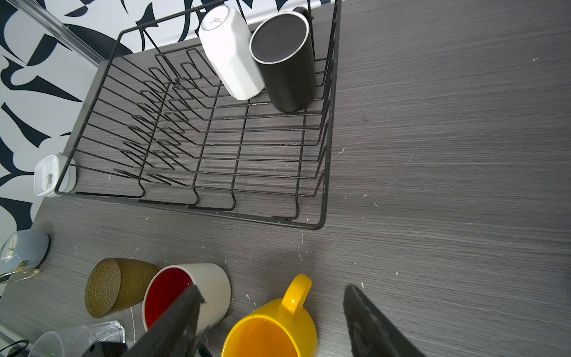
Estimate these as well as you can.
With +z pointing forward from the camera, does the yellow ceramic mug at (282, 326) have the greater z coordinate compared with the white mug at (224, 35)?
no

If I rotate the picture 270 degrees clockwise, is the gripper above or below the white mug at (224, 35)?
above

